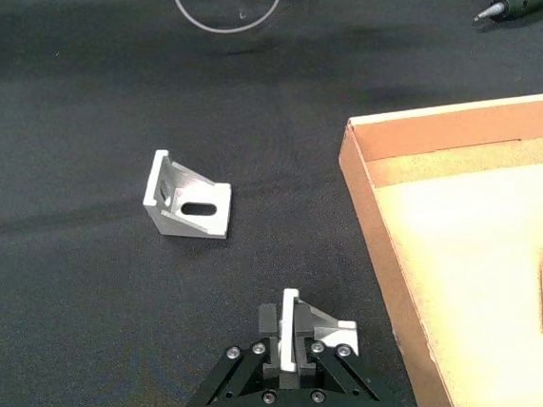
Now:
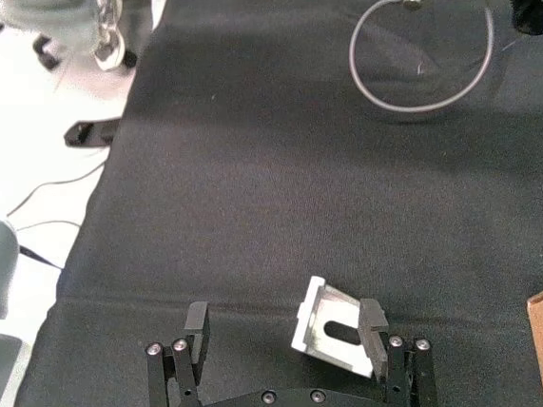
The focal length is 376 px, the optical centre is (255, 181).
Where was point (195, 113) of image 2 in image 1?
[40, 69]
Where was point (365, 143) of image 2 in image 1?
[202, 72]
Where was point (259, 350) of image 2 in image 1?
[126, 244]
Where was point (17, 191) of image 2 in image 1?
out of view
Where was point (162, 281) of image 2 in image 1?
[20, 211]
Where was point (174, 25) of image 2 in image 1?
out of view
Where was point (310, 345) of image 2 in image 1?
[166, 212]
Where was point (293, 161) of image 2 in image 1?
[140, 93]
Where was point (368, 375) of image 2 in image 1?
[224, 233]
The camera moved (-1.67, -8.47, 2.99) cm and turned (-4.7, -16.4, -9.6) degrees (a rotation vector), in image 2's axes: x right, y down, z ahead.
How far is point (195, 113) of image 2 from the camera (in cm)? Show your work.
Match in image 1: (40, 69)
Lens distortion: small
With the camera's turn undone = (40, 69) rotated by (4.7, 16.4, 9.6) degrees = (183, 25)
Disparity in y = 25 - 113 = -88 px
Pixels from centre = 25 - 181 = -156 px
Depth = (focal length × move down - pixels from centre × move ahead) / disparity = (376 × (-8.47) - (-156) × 2.99) / (-88) = (-3184.72 - (-466.44)) / (-88) = -2718.28 / (-88) = 30.9 cm
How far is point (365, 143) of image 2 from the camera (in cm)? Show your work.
Match in image 1: (202, 72)
Lens distortion: small
With the camera's turn undone = (202, 72) rotated by (4.7, 16.4, 9.6) degrees = (332, 38)
Disparity in y = 38 - 143 = -105 px
Pixels from centre = 38 - 181 = -143 px
Depth = (focal length × move down - pixels from centre × move ahead) / disparity = (376 × (-8.47) - (-143) × 2.99) / (-105) = (-3184.72 - (-427.57)) / (-105) = -2757.15 / (-105) = 26.3 cm
